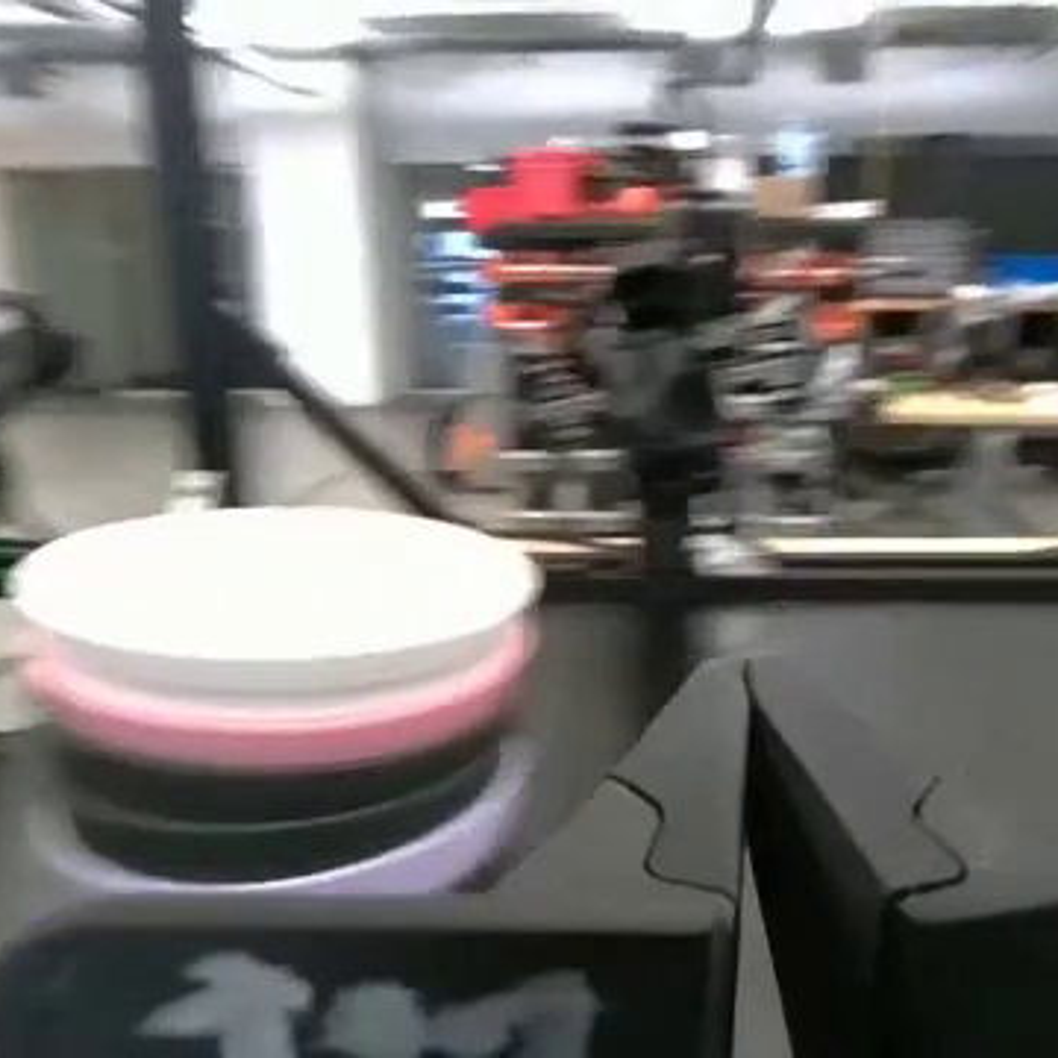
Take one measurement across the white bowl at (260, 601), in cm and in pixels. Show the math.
Real span ≈ 14.4 cm
Opposite edges: (13, 602), (533, 602)
Apparent span = 533 - 13 = 520 px
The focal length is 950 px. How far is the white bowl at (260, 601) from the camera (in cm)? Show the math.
Distance = focal length · real span / apparent span = 950 · 14.4 / 520 = 26.3 cm
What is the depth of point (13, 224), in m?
4.86
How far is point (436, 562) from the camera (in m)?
0.33
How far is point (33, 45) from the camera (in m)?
4.66
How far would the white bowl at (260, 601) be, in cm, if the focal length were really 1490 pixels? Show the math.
Distance = focal length · real span / apparent span = 1490 · 14.4 / 520 = 41.3 cm
